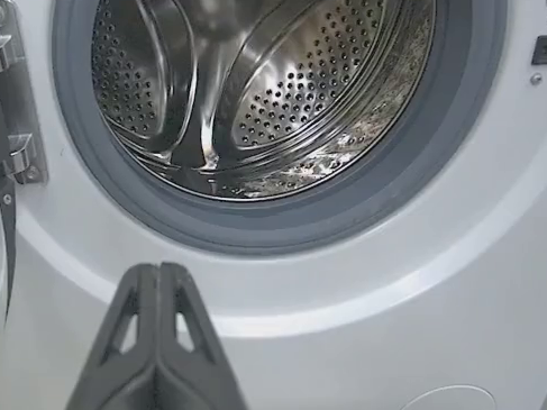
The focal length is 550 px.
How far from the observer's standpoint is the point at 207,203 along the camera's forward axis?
1.627 feet

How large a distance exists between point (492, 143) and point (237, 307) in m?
0.258

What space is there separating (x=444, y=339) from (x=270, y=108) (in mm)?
396

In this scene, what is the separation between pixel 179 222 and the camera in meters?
0.472

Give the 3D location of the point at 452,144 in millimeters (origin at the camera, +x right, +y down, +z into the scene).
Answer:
(143, -48, 486)

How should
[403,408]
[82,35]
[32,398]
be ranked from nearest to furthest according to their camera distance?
[82,35], [32,398], [403,408]

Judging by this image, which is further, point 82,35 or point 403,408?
point 403,408

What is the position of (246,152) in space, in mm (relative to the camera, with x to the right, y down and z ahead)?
(-43, -77, 830)

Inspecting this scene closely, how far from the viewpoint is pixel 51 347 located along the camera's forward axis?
1.577 ft

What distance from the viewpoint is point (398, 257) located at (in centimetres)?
52.5

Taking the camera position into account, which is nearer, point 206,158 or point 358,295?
point 358,295

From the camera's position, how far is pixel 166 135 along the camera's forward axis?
81.4 centimetres

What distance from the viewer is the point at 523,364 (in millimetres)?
599

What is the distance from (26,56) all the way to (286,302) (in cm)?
31.3

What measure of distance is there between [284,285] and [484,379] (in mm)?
247

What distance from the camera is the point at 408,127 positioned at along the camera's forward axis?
0.502 metres

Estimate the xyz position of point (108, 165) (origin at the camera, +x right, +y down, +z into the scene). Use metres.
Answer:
(-0.135, -0.032, 0.434)

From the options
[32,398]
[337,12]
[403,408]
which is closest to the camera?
[32,398]

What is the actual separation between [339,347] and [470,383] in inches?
6.24

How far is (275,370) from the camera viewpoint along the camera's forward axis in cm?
53.8

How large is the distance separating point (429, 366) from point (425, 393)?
0.039 metres

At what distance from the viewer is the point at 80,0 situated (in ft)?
1.227
